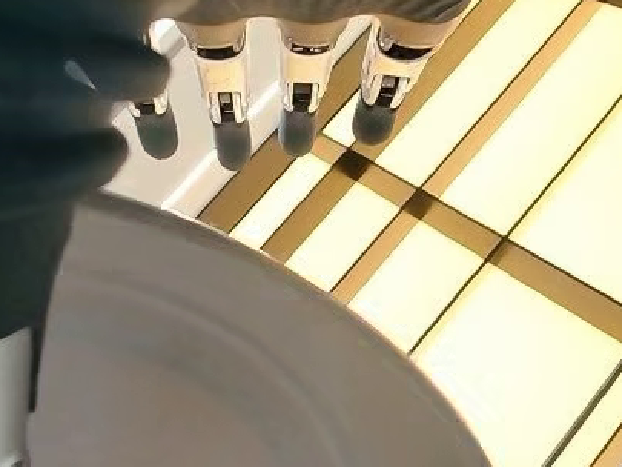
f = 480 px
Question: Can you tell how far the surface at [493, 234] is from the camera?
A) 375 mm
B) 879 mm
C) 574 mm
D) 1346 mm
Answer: B

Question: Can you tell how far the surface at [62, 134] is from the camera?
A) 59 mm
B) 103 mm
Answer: A

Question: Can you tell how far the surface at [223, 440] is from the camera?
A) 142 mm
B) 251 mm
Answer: A

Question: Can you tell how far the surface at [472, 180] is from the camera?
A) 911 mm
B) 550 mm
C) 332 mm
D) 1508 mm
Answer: A

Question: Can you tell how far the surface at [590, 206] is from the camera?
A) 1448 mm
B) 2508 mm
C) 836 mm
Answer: C

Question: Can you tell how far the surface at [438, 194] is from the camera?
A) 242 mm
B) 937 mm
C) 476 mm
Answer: B

